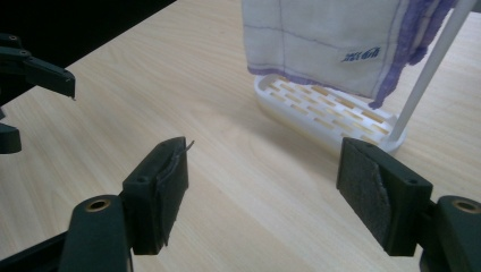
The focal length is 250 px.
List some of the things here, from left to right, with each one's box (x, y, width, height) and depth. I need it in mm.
1. white towel: [243, 0, 212, 109], 162 mm
2. white plastic rack: [254, 0, 222, 155], 256 mm

